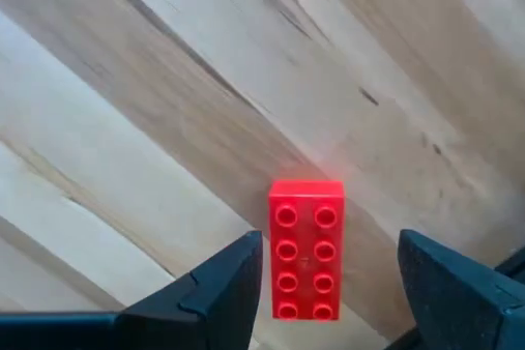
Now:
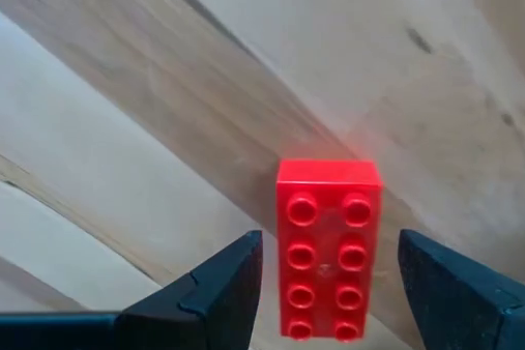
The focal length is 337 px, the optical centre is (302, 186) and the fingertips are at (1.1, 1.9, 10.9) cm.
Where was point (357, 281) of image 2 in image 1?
[329, 269]
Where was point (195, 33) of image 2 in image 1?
[213, 93]
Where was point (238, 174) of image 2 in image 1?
[241, 191]
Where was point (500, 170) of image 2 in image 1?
[436, 188]
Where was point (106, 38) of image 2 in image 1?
[152, 98]
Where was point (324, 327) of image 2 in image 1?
[306, 308]
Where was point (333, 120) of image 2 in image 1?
[311, 151]
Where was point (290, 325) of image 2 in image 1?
[280, 307]
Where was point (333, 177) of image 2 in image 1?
[311, 192]
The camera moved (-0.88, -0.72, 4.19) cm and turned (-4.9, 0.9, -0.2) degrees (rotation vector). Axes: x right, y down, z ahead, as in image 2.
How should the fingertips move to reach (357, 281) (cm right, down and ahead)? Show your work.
Same point in image 1: (329, 269)
Lens distortion: small
With the camera's turn undone = (329, 269) rotated by (4.9, -0.9, 0.2) degrees = (323, 239)
Parallax in y = 239 - 281 = -42 px
Pixels from centre = 239 - 186 = 53 px
Depth = (focal length × move down - pixels from centre × move ahead) / parallax = (337 × (-0.72) - 53 × 4.19) / (-42) = (-242.64 - 222.07) / (-42) = -464.71 / (-42) = 11.1 cm
Right of the camera = (x - centre x) × depth / focal length = (357 - 302) × 11.1 / 337 = 1.8 cm
Down from the camera = (y - centre y) × depth / focal length = (281 - 186) × 11.1 / 337 = 3.1 cm
Offset = (right, down, depth) - fingertips = (1.8, 3.1, 11.1) - (1.1, 1.9, 10.9) = (0.7, 1.2, 0.2) cm
Would closing now pinch that exact spot? maybe
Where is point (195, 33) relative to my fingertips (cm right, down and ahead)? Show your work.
Same point in image 1: (213, 93)
Lens distortion: small
With the camera's turn undone = (213, 93) rotated by (4.9, -0.9, 0.2) degrees = (205, 60)
Parallax in y = 60 - 33 = 27 px
Pixels from centre = 60 - 186 = -126 px
Depth = (focal length × move down - pixels from centre × move ahead) / parallax = (337 × (-0.72) - (-126) × 4.19) / 27 = (-242.64 - (-527.94)) / 27 = 285.3 / 27 = 10.6 cm
Right of the camera = (x - centre x) × depth / focal length = (195 - 302) × 10.6 / 337 = -3.4 cm
Down from the camera = (y - centre y) × depth / focal length = (33 - 186) × 10.6 / 337 = -4.8 cm
Offset = (right, down, depth) - fingertips = (-3.4, -4.8, 10.6) - (1.1, 1.9, 10.9) = (-4.5, -6.7, -0.3) cm
Would closing now pinch that exact spot? no
